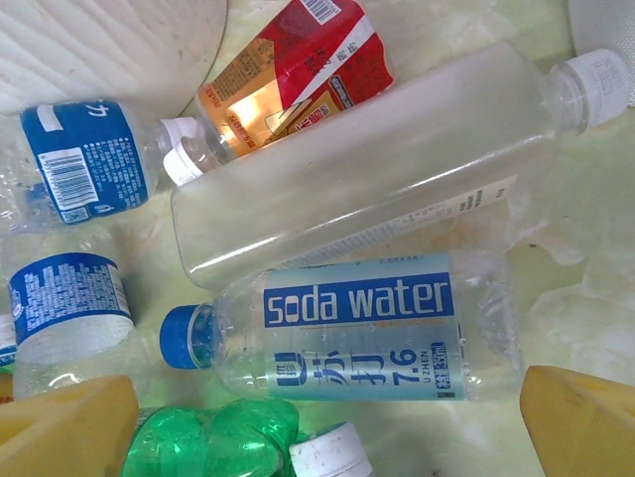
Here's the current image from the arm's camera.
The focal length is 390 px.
If I want to set a napkin beside the white-capped bottle at 75,333 on the side away from the blue cap at 186,330, which side of the white-capped bottle at 75,333 is that in the image, left or right? Answer in JSON. Answer: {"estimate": "left"}
Putting the blue-labelled bottle at 420,327 into the spot the white-capped bottle at 75,333 currently occupies means moving it which way in the image, right or left? Answer in JSON. Answer: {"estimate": "left"}
If the blue-labelled bottle at 420,327's image x-coordinate (increasing rightward) were mistakenly reported using the blue cap at 186,330's, would the value be too small or too large? Answer in JSON. Answer: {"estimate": "too small"}
For a person standing where the camera is and facing the same way, which hand, left or right, is farther from the frosted bottle at 440,146? Answer in JSON. Answer: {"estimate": "left"}
